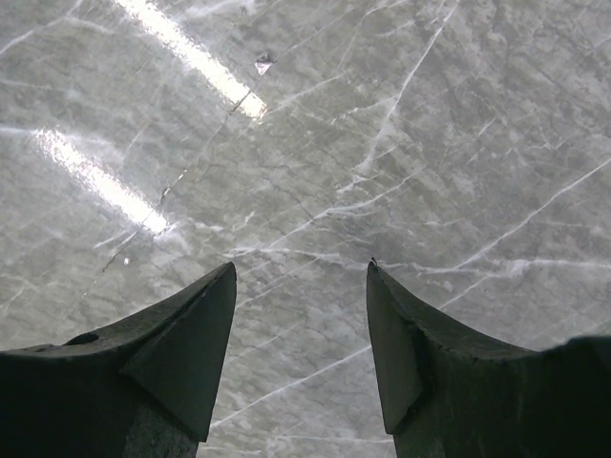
Q1. Work out how far the spot at (299, 98) is from the camera's viewpoint. Measure in millimeters.
A1. 248 millimetres

Q2. I'd like the distance from the camera to the spot at (305, 163). Measure in millimeters.
A2. 255 millimetres

Q3. Looking at this photo, what's the depth of the spot at (123, 283) in millimeters?
A3. 259 millimetres

Q4. camera to the spot at (558, 137) distance pls
Measure in millimeters.
A4. 267 millimetres

Q5. In this image, which is closer: the spot at (547, 338) or the spot at (458, 63)?
A5. the spot at (458, 63)

